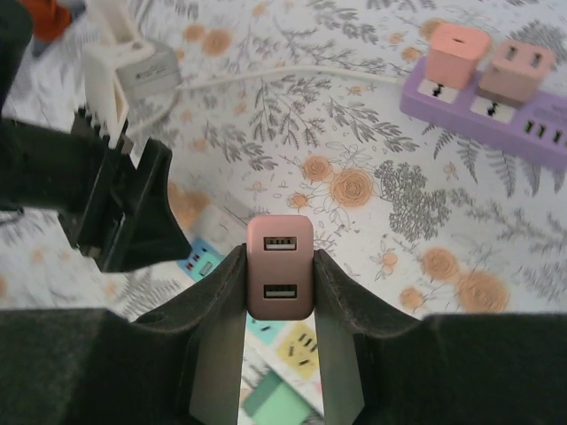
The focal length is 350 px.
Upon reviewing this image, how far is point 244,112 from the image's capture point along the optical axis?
0.400m

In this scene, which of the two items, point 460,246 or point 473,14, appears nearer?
point 460,246

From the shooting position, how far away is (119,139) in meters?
0.226

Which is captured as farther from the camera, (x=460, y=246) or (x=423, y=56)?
(x=423, y=56)

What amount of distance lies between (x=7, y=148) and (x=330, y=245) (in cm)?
25.4

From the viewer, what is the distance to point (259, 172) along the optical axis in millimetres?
374

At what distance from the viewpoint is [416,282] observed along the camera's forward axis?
0.307 metres

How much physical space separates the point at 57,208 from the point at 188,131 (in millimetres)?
202

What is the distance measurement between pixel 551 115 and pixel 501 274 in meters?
0.140

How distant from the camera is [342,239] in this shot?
33.3 cm

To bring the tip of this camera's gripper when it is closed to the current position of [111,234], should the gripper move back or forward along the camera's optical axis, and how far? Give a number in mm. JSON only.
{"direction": "forward", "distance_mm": 93}

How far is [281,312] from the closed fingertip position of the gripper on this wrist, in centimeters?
2.8

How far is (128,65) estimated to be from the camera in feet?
0.702

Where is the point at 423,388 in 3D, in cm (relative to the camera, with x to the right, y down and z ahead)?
(1.2, 1.6, 3.1)

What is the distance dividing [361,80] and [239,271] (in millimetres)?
325

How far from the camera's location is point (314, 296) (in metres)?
0.092

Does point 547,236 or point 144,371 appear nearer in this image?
point 144,371

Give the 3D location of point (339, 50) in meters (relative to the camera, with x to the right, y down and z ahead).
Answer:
(0.062, -0.182, 0.393)

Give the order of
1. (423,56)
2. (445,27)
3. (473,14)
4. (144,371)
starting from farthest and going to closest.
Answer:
(473,14)
(423,56)
(445,27)
(144,371)

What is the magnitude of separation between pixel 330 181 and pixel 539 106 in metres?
0.191

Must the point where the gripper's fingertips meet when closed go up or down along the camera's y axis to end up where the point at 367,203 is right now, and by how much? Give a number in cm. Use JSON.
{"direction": "up", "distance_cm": 2.7}

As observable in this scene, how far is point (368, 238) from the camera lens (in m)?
0.328

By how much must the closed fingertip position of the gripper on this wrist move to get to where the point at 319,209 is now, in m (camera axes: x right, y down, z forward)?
(0.036, -0.021, 0.197)

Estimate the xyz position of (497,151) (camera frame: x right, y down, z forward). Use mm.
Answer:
(198, -55, 322)

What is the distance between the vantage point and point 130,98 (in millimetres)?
227

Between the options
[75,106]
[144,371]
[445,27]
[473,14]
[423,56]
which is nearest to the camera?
[144,371]

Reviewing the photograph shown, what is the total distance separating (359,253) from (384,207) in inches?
1.98
